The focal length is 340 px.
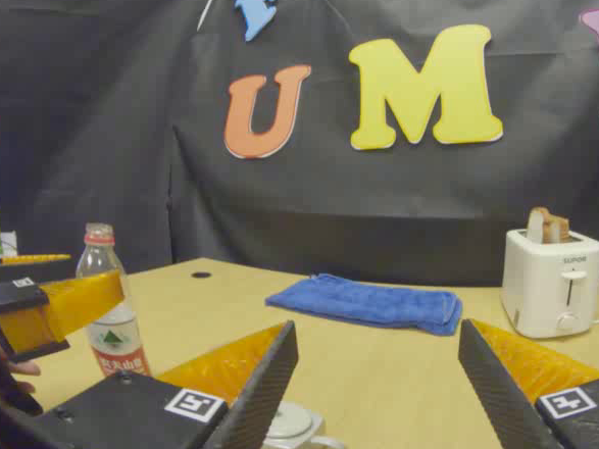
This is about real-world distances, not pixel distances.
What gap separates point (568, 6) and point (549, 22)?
0.257 feet

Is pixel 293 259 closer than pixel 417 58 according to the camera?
No

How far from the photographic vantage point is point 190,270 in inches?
34.59

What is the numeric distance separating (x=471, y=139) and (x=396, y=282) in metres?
0.403

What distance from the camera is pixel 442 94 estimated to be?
593 mm

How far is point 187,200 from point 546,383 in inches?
46.62

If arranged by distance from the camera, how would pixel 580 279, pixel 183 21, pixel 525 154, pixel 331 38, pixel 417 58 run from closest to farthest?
pixel 580 279 < pixel 525 154 < pixel 417 58 < pixel 331 38 < pixel 183 21

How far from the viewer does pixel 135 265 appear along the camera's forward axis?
1.111 meters

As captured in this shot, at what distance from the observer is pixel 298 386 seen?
1.194 feet

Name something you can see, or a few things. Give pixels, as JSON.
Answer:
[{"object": "small pale teapot", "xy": [301, 433]}, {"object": "bottle", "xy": [111, 315]}]

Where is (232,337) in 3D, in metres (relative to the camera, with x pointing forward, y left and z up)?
(0.501, 0.119, -0.209)

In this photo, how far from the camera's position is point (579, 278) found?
0.976 ft

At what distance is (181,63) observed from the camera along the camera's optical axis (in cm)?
115.4

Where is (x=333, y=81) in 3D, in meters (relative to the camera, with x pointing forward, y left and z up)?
(0.783, -0.075, 0.427)

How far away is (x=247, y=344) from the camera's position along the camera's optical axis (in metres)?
0.132

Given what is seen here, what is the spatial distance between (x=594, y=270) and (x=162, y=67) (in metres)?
1.481

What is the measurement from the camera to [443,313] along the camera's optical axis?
48.7cm

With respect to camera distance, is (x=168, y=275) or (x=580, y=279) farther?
(x=168, y=275)
